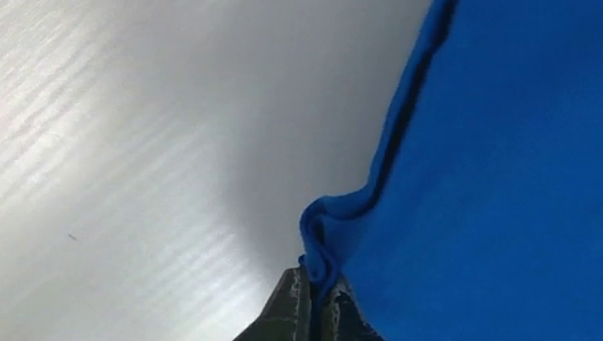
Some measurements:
How far back from the lens is point x=36, y=33? Roughly is fine.
Answer:
0.17 m
Tell me the distance between the camera and point x=513, y=287. Roughly is fine.
Answer:
0.23 m
What's the range from the camera to point x=396, y=48? Roughly is fine.
Answer:
0.19 m
Less than 0.4 m from the camera: is that where point x=451, y=28 is? Yes or no?
Answer:
Yes
Where along the depth axis is point x=97, y=167, counting from the camera? Roughly is fine.
Answer:
0.19 m
